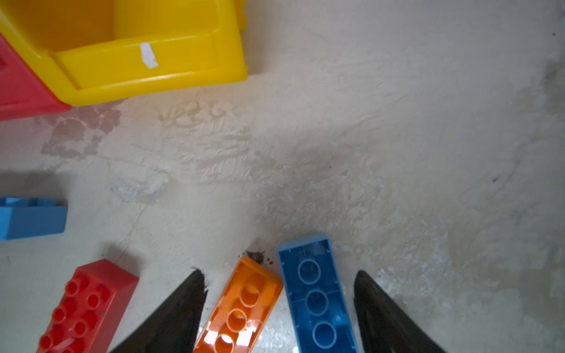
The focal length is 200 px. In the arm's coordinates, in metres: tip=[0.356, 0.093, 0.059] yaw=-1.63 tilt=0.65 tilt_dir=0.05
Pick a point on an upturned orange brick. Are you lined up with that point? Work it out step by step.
Upturned orange brick: pixel (241, 305)
Where the gripper would land, going straight down: (283, 272)
Error right in the image ≈ -0.028 m
Error up in the image ≈ -0.023 m
Image right, in the arm's axes = (cos(yaw), sin(yaw)) = (cos(-1.63), sin(-1.63)) = (-0.059, -0.998)
Image up, in the arm's axes = (-sin(yaw), cos(yaw)) = (0.998, -0.059)
Move = error right × image right + error up × image up = -0.028 × (-0.059, -0.998) + (-0.023) × (0.998, -0.059) = (-0.021, 0.029) m
Target = tip + move = (0.356, 0.093) + (-0.021, 0.029) = (0.335, 0.122) m
Distance to move = √((-0.021)² + 0.029²) = 0.036 m
Lined up (within 0.02 m)? 0.036 ≥ 0.02, so no
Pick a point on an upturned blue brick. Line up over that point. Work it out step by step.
Upturned blue brick: pixel (317, 296)
Where the gripper would land, going straight down: (283, 272)
Error right in the image ≈ 0.021 m
Error up in the image ≈ -0.014 m
Image right, in the arm's axes = (cos(yaw), sin(yaw)) = (cos(-1.63), sin(-1.63)) = (-0.059, -0.998)
Image up, in the arm's axes = (-sin(yaw), cos(yaw)) = (0.998, -0.059)
Move = error right × image right + error up × image up = 0.021 × (-0.059, -0.998) + (-0.014) × (0.998, -0.059) = (-0.015, -0.020) m
Target = tip + move = (0.356, 0.093) + (-0.015, -0.020) = (0.341, 0.073) m
Distance to move = √((-0.015)² + (-0.020)²) = 0.025 m
Lined up already (within 0.02 m)? 0.025 ≥ 0.02, so no
